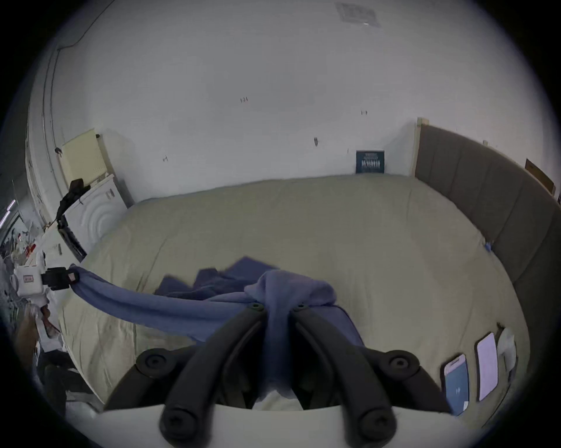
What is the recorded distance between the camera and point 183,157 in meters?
0.886

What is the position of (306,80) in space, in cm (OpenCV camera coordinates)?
(12.5, -69.6, 60.1)

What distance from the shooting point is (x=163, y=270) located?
1.386 ft

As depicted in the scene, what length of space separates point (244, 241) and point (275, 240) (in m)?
0.094

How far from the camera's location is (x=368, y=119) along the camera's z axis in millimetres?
675

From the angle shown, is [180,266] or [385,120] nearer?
[180,266]

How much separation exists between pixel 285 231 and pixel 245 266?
0.542 ft

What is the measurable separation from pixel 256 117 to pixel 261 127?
0.207 ft

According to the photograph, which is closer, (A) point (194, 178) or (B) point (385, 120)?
(B) point (385, 120)

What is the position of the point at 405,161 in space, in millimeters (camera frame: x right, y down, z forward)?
(748, -375, 761)

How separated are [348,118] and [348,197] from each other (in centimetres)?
44.7

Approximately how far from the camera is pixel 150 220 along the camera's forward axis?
72.8 centimetres

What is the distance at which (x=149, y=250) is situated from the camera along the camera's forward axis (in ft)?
1.694

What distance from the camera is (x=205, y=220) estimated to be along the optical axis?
634 mm

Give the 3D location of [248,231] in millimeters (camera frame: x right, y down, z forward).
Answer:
(-105, 22, 532)

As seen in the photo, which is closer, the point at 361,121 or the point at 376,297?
the point at 376,297

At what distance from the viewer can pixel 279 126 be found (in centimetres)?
75.8

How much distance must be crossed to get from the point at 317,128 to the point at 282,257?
2.254 feet

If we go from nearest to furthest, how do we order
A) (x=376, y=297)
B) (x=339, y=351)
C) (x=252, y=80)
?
(x=339, y=351)
(x=376, y=297)
(x=252, y=80)

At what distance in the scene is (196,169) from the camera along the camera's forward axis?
0.932m

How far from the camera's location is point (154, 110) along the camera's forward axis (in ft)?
2.239

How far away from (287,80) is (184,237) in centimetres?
84.8

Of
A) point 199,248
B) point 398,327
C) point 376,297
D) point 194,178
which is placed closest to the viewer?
point 398,327
